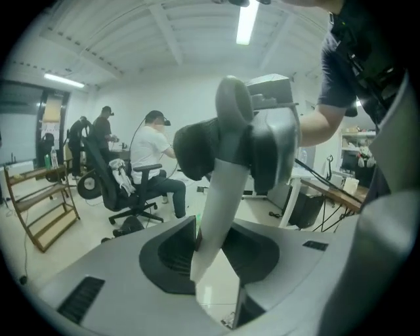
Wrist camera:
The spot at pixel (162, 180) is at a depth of 0.90 m.
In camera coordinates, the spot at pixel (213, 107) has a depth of 1.69 m.
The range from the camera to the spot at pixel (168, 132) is 1.81 m.
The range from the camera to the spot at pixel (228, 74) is 1.56 m.
